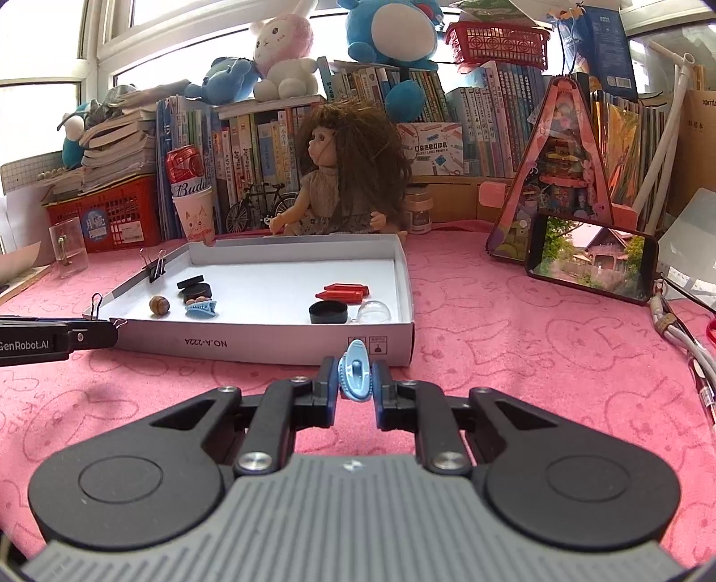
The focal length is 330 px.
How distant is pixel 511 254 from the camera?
397mm

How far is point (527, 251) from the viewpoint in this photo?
0.360m

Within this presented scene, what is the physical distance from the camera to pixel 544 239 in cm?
34.5

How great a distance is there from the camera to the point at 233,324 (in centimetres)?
22.1

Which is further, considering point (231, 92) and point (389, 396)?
point (231, 92)

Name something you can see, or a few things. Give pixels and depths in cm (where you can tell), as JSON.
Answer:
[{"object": "phone", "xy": [591, 262], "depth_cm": 31.0}, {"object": "light blue hair clip", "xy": [356, 370]}, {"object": "clear dome", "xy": [375, 312]}, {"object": "pink house model", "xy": [564, 170], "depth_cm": 33.3}]

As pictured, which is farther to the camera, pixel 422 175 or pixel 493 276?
pixel 422 175

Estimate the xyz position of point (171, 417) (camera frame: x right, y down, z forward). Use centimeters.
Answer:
(-4.5, 3.3, 6.9)

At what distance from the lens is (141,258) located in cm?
51.8

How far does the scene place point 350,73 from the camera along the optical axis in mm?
549

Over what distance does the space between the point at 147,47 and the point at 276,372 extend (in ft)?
3.236

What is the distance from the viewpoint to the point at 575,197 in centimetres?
33.8

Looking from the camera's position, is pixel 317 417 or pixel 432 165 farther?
pixel 432 165

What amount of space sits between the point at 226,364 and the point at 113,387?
0.099m

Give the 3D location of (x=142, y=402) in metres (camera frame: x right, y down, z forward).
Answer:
(-0.148, 0.083, 0.190)

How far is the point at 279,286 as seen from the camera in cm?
36.2

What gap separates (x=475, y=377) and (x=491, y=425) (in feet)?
0.504

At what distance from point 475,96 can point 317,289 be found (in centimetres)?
45.0
